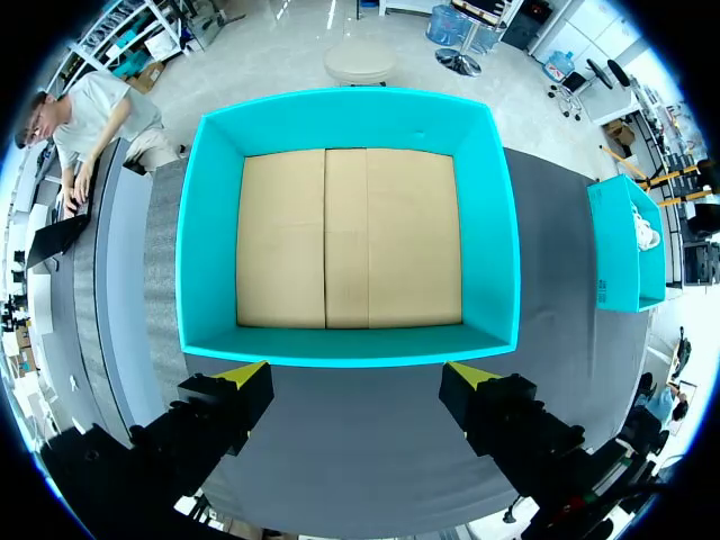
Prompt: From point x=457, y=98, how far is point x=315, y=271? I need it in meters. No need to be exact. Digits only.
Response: 0.31

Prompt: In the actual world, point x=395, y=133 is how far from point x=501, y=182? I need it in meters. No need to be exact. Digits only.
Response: 0.17

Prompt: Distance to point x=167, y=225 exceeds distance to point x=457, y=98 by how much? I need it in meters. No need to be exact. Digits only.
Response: 0.14

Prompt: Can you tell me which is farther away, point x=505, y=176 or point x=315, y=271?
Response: point x=315, y=271

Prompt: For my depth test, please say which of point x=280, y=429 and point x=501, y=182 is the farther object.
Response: point x=280, y=429

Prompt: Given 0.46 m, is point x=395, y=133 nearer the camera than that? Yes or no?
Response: Yes.

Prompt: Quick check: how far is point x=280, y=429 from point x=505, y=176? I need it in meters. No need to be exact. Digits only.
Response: 0.51

